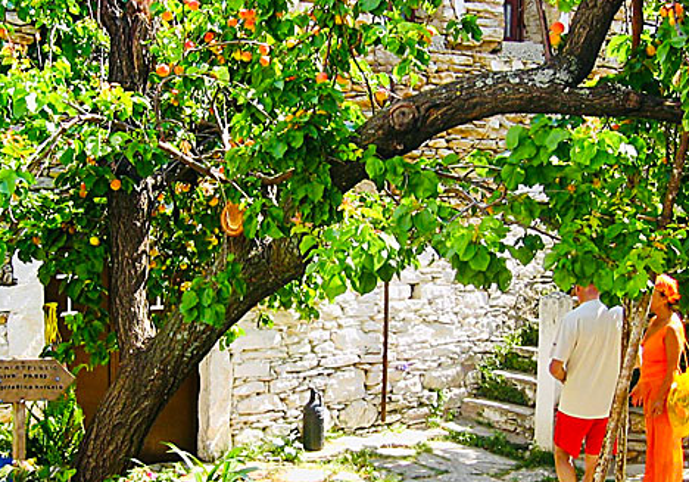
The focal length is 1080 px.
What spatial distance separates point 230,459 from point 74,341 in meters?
1.18

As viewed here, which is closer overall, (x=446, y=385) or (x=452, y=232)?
(x=452, y=232)

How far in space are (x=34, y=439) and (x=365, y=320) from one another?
412cm

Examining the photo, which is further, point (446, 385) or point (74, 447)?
point (446, 385)

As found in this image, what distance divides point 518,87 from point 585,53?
0.30m

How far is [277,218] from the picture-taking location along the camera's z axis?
4552mm

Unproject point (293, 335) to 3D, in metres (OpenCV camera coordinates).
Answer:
(-0.41, 0.77, 8.84)

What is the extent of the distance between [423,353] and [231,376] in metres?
2.01

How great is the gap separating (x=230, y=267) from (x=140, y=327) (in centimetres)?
77

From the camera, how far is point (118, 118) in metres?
4.70

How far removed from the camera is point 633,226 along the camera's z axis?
3815mm

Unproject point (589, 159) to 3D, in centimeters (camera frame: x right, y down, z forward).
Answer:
(80, -26, 353)

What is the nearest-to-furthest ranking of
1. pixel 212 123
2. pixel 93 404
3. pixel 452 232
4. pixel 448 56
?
pixel 452 232, pixel 212 123, pixel 93 404, pixel 448 56

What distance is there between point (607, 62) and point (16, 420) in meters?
6.72

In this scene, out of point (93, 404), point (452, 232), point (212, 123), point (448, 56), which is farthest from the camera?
point (448, 56)

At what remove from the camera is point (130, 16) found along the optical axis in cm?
553

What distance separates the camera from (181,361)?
5005 mm

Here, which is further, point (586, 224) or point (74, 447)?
point (74, 447)

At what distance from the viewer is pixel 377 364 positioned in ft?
30.8

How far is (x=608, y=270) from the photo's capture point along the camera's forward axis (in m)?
3.66

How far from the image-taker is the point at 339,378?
9.14m

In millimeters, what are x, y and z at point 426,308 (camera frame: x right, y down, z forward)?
(729, 605, 9675)

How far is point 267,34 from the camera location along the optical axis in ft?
16.5
